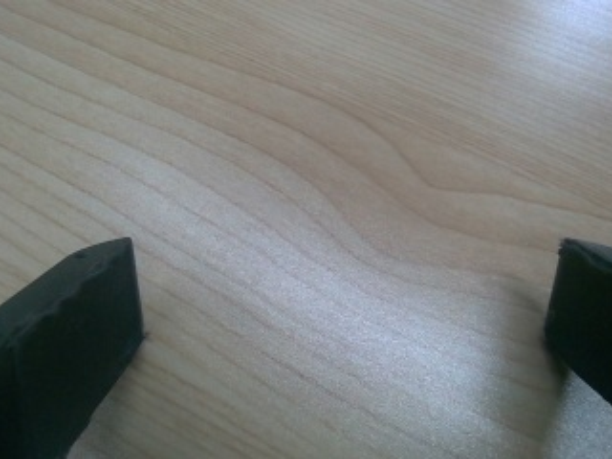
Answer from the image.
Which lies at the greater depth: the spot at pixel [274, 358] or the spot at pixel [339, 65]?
spot at pixel [339, 65]
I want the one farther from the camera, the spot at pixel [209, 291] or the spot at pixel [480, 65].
spot at pixel [480, 65]
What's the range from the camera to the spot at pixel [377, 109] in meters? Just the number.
0.13
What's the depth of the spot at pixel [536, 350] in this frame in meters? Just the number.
0.10
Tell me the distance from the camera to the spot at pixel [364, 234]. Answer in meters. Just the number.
0.11
